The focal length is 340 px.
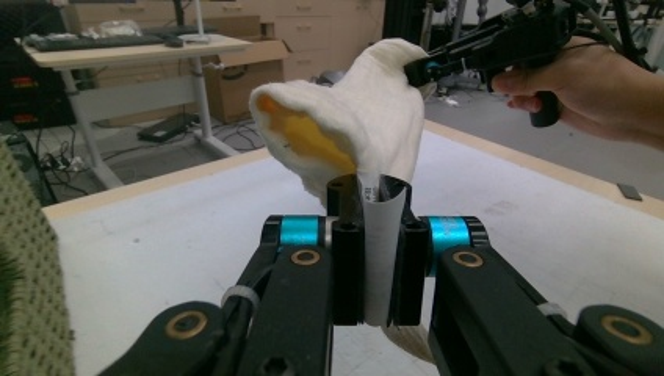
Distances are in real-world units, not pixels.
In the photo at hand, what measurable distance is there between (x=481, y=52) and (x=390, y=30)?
3.283m

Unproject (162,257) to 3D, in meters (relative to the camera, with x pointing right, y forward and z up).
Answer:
(-0.166, 0.333, -0.070)

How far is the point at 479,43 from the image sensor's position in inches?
11.75

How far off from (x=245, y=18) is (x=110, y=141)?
1.247 metres

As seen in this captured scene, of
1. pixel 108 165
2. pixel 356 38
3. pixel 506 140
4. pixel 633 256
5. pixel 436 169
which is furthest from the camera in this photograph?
pixel 356 38

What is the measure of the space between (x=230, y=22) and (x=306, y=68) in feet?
2.490

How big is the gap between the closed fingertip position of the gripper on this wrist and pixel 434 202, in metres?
0.345

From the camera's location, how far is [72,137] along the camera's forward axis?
2106 mm

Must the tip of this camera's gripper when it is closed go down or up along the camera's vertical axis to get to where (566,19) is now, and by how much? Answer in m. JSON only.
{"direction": "up", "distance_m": 0.139}

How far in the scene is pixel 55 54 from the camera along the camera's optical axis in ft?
3.871

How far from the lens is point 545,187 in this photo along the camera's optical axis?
480 millimetres

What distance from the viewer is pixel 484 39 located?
0.298m

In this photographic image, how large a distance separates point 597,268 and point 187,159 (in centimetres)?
194.0

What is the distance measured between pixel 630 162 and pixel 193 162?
2669 mm

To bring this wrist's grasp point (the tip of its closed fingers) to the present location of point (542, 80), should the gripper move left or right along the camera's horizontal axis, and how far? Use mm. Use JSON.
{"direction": "right", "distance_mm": 170}

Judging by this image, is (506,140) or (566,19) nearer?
(566,19)

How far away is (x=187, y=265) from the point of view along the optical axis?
0.324m

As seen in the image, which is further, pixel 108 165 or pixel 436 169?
pixel 108 165

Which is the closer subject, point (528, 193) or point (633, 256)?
point (633, 256)

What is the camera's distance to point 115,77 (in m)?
1.767

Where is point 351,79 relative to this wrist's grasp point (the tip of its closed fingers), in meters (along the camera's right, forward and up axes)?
(0.008, 0.193, 0.104)

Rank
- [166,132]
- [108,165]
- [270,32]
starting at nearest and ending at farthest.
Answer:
[108,165]
[166,132]
[270,32]

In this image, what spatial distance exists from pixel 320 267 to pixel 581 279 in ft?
1.190

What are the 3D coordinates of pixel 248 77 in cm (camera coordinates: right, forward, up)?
(-56.7, 233.0, 75.2)

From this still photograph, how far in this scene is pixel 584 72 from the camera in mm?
269

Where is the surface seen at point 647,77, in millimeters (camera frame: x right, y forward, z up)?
(241, 257, 83)

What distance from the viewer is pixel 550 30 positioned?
0.264 meters
